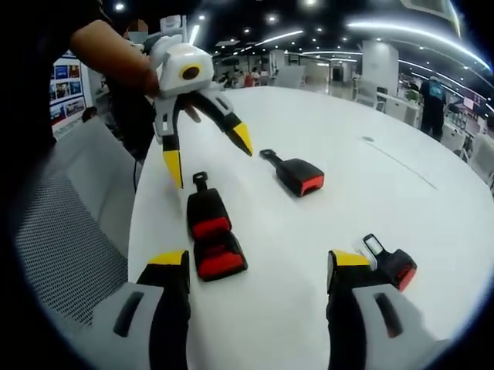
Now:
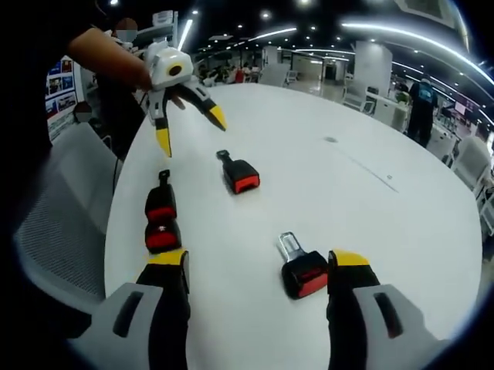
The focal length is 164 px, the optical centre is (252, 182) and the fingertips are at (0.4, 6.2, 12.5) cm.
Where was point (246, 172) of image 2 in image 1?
[311, 172]
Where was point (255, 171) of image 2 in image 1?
[319, 171]
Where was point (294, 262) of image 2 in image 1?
[383, 264]
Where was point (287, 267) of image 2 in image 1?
[379, 269]
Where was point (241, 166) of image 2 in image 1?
[302, 165]
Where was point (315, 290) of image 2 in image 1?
[403, 288]
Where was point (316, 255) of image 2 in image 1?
[402, 254]
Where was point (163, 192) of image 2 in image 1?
[206, 199]
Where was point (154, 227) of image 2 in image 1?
[208, 247]
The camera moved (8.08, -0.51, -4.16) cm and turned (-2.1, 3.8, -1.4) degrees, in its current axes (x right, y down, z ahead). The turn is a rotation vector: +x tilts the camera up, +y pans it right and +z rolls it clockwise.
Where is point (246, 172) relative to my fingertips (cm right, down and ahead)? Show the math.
Same point in image 1: (311, 172)
Lens distortion: small
With the camera's turn undone = (311, 172) rotated by (2.1, -3.8, 1.4) degrees = (299, 168)
Shift in x = 299 - 246 = 53 px
Pixels from centre = 299 - 252 = 47 px
Depth = (focal length × move right - pixels from centre × move ahead) / shift = (164 × 8.08 - 47 × (-4.16)) / 53 = (1325.12 - (-195.52)) / 53 = 1520.64 / 53 = 28.7 cm
Right of the camera = (x - centre x) × depth / focal length = (246 - 252) × 28.7 / 164 = -1.0 cm
Down from the camera = (y - centre y) × depth / focal length = (172 - 182) × 28.7 / 164 = -1.8 cm
Offset = (right, down, depth) - fingertips = (-1.0, -1.8, 28.7) - (0.4, 6.2, 12.5) = (-1.4, -8.0, 16.2) cm
Would the fingertips close on that exact spot? no
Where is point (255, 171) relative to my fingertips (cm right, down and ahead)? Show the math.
Same point in image 1: (319, 171)
Lens distortion: too large to triangulate
Depth ≈ 28.2 cm
Right of the camera = (x - centre x) × depth / focal length = (255 - 252) × 28.2 / 164 = 0.5 cm
Down from the camera = (y - centre y) × depth / focal length = (171 - 182) × 28.2 / 164 = -1.9 cm
Offset = (right, down, depth) - fingertips = (0.5, -1.9, 28.2) - (0.4, 6.2, 12.5) = (0.1, -8.1, 15.7) cm
Would the fingertips close on that exact spot? no
